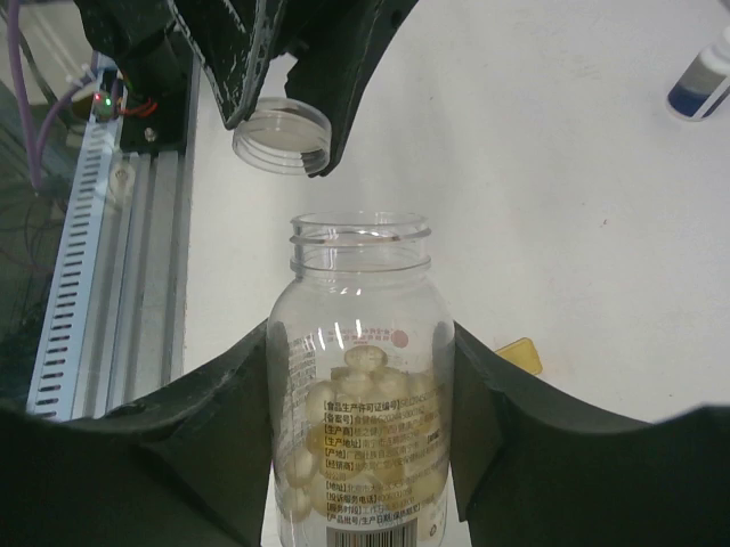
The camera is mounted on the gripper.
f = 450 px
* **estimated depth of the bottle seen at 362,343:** 10.0 centimetres
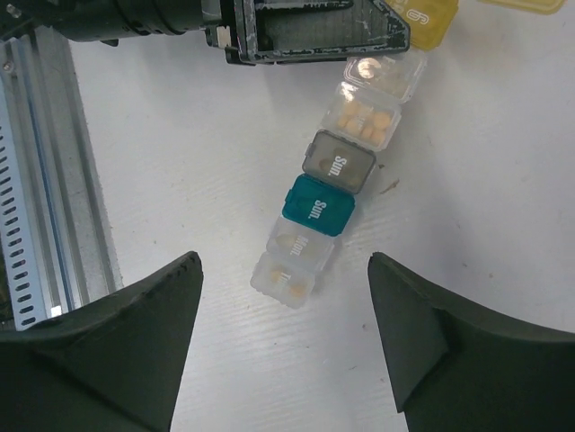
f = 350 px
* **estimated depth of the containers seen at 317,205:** 21.1 centimetres
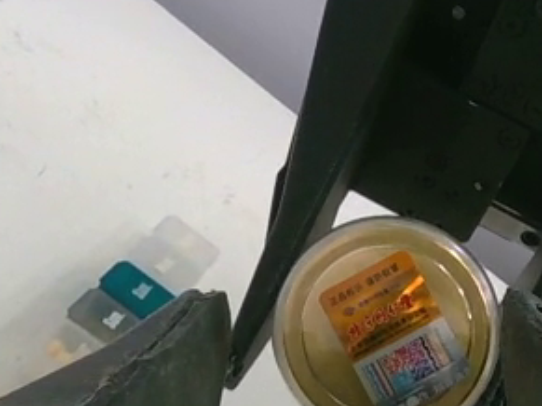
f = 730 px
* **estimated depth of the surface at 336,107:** 16.8 centimetres
